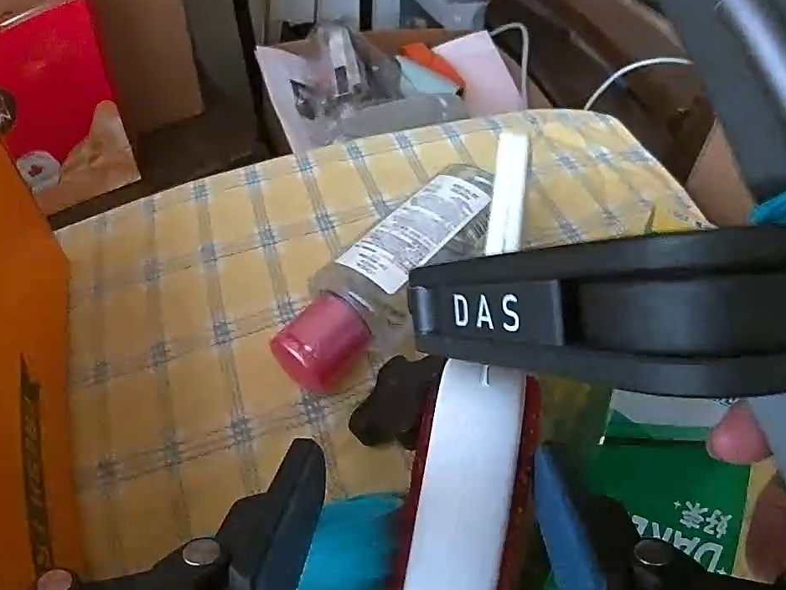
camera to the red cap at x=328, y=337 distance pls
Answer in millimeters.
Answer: 180 millimeters
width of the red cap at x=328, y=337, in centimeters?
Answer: 3.4 centimeters
